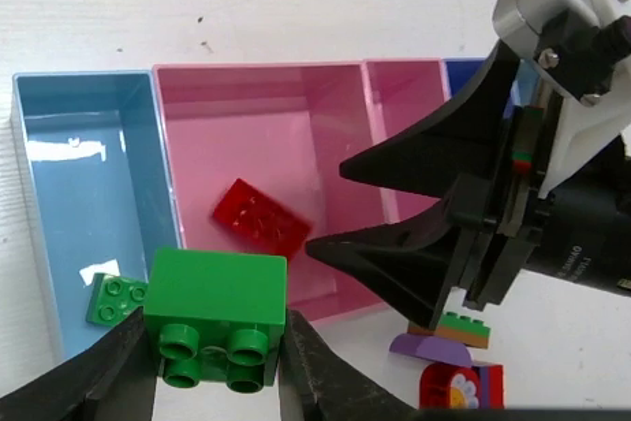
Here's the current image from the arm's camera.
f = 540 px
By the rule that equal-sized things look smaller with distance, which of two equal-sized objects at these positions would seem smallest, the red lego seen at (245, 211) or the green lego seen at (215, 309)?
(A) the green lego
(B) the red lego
B
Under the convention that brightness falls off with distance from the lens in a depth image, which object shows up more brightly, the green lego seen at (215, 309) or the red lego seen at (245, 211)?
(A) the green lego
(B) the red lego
A
